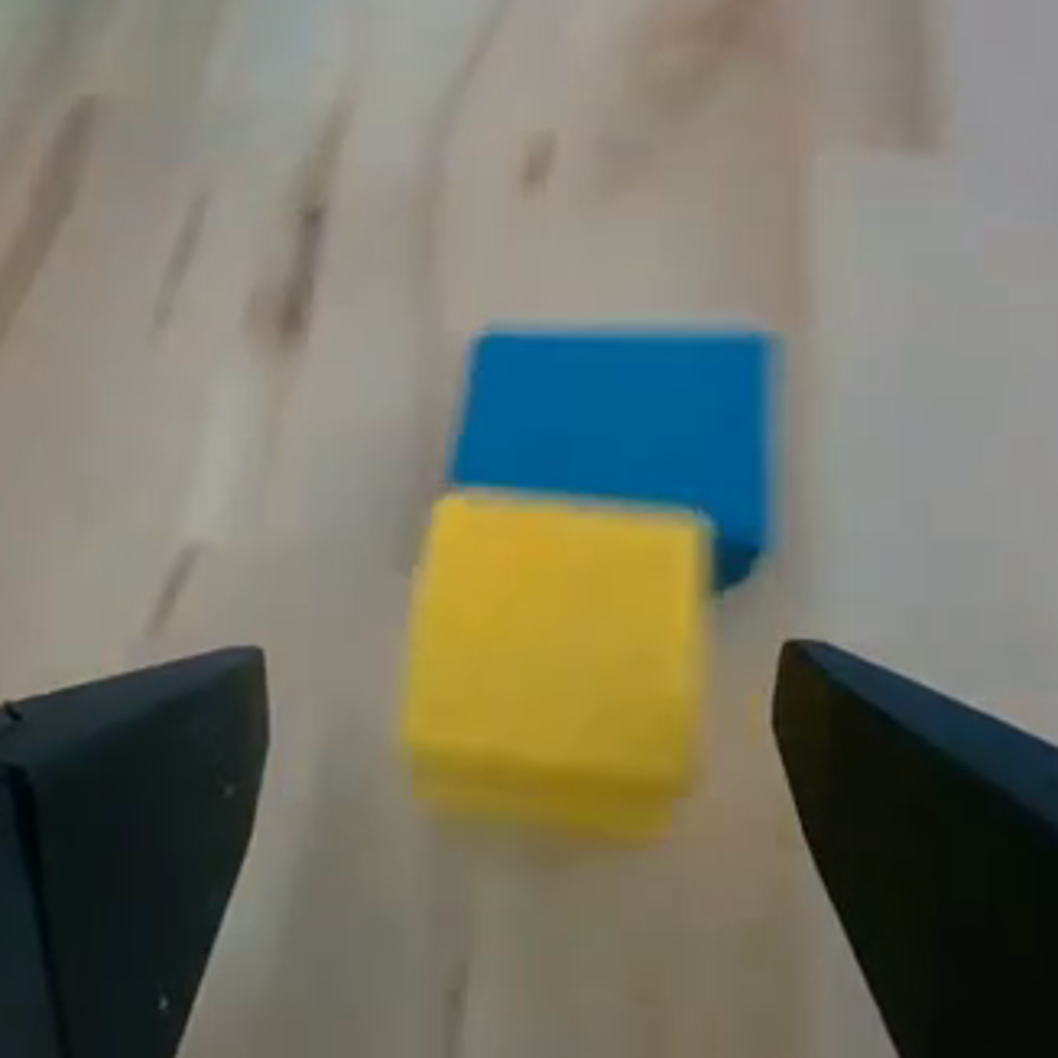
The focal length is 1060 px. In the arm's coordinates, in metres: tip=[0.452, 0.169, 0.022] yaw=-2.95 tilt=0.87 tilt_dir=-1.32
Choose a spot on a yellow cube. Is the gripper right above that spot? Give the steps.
Yellow cube: at (559, 660)
Spot straight below the gripper: (519, 695)
Offset right in the picture ≈ 0.004 m
Offset up in the picture ≈ 0.001 m
Picture right, in the arm's axes = (cos(yaw), sin(yaw)) = (cos(-2.95), sin(-2.95)) = (-0.982, -0.190)
Picture up, in the arm's axes = (-sin(yaw), cos(yaw)) = (0.190, -0.982)
Move = offset right · picture right + offset up · picture up = 0.004 · (-0.982, -0.190) + 0.001 · (0.190, -0.982) = (-0.004, -0.002) m
Target = tip + move = (0.452, 0.169) + (-0.004, -0.002) = (0.448, 0.167) m
Distance to move = √((-0.004)² + (-0.002)²) = 0.004 m
Lined up (within 0.02 m)? 0.004 < 0.02, so yes
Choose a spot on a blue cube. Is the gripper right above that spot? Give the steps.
Blue cube: at (624, 446)
Spot straight below the gripper: (519, 695)
Offset right in the picture ≈ 0.014 m
Offset up in the picture ≈ 0.032 m
Picture right, in the arm's axes = (cos(yaw), sin(yaw)) = (cos(-2.95), sin(-2.95)) = (-0.982, -0.190)
Picture up, in the arm's axes = (-sin(yaw), cos(yaw)) = (0.190, -0.982)
Move = offset right · picture right + offset up · picture up = 0.014 · (-0.982, -0.190) + 0.032 · (0.190, -0.982) = (-0.008, -0.034) m
Target = tip + move = (0.452, 0.169) + (-0.008, -0.034) = (0.444, 0.135) m
Distance to move = √((-0.008)² + (-0.034)²) = 0.035 m
Lined up (within 0.02 m)? 0.035 ≥ 0.02, so no
